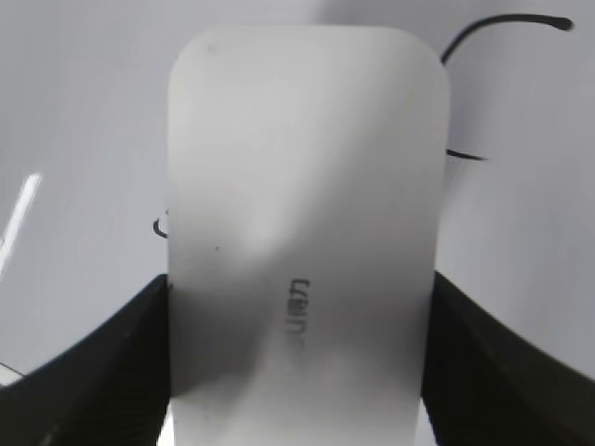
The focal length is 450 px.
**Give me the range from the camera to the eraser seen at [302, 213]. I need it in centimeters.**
10.1 centimeters

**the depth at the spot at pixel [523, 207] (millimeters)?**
227 millimeters

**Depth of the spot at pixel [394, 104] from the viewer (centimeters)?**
9.8 centimeters

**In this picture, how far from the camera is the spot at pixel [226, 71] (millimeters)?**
98 millimeters

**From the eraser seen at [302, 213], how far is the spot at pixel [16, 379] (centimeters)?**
24.1 centimeters

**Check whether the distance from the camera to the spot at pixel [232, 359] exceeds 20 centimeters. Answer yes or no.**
No

